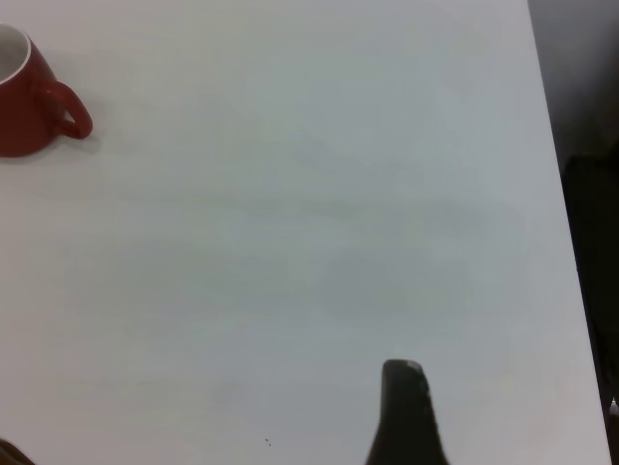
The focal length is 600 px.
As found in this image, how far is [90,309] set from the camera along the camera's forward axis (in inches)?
19.06

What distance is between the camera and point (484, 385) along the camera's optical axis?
46.7cm

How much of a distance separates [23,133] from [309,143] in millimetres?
250

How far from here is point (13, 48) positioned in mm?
535

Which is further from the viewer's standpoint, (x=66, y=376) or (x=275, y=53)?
(x=275, y=53)

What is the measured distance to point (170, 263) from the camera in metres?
0.506

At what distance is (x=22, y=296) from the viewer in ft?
1.598

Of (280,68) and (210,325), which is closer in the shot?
(210,325)

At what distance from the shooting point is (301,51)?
2.060ft

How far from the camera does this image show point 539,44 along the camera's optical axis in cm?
92.7

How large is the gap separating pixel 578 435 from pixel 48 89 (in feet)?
1.620

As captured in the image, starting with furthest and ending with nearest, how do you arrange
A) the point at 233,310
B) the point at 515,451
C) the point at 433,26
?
1. the point at 433,26
2. the point at 233,310
3. the point at 515,451

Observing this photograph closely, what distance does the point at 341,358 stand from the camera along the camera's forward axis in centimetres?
47.3

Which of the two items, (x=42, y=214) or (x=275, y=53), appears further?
(x=275, y=53)

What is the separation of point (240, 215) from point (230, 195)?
0.075ft

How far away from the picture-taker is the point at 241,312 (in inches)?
19.21

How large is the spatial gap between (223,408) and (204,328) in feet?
0.212

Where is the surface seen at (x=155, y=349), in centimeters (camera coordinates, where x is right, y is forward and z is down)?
(-11.9, 47.0, 9.1)

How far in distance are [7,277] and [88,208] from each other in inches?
3.37

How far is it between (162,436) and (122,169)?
24.1cm

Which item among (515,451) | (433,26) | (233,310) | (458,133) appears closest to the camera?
(515,451)

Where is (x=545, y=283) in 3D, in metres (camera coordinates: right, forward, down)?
(0.197, 0.511, 0.043)

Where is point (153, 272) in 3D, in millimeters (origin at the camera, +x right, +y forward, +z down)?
(-129, 502, 33)
